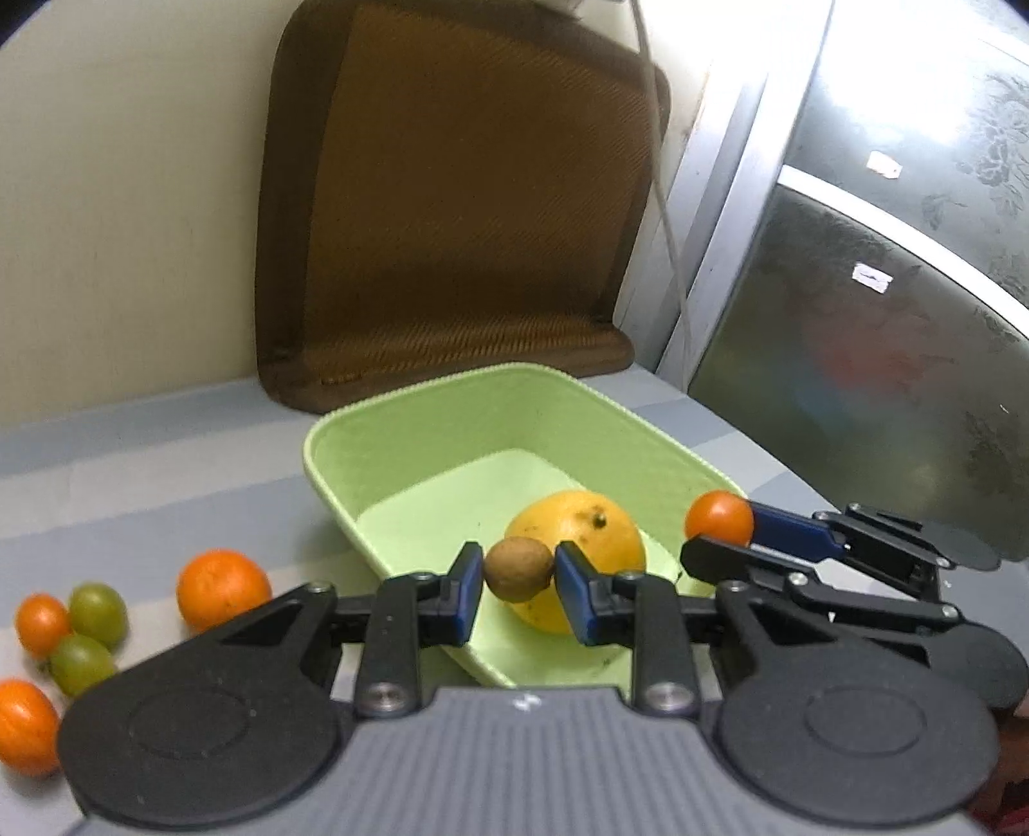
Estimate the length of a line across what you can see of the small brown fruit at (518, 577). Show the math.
Real size ≈ 2.1 cm
Edge pixels: (518, 536), (518, 602)
Size in the image = 602 - 536 = 66 px
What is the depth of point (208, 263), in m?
0.262
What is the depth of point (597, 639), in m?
0.100
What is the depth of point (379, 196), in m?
0.293
